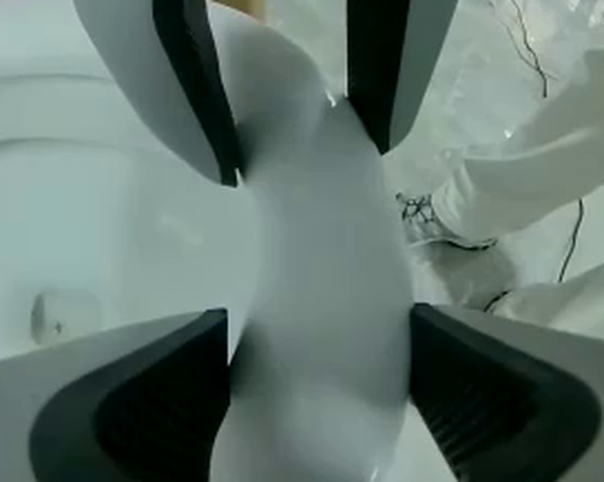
In the real scene, the spot at pixel (363, 381) and the toilet seat @ (315, 228) are separated by 4.6 cm, point to point.
The camera sees the spot at pixel (529, 105) at a depth of 78.8 cm.
Along the camera's viewing axis, the toilet seat @ (315, 228) is 10.5 cm out.
Of the spot at pixel (390, 131) and the spot at pixel (363, 381), the more distant from the viewpoint is the spot at pixel (390, 131).
The segment joining the spot at pixel (332, 153) and the spot at pixel (529, 105) has a length of 99.5 cm.
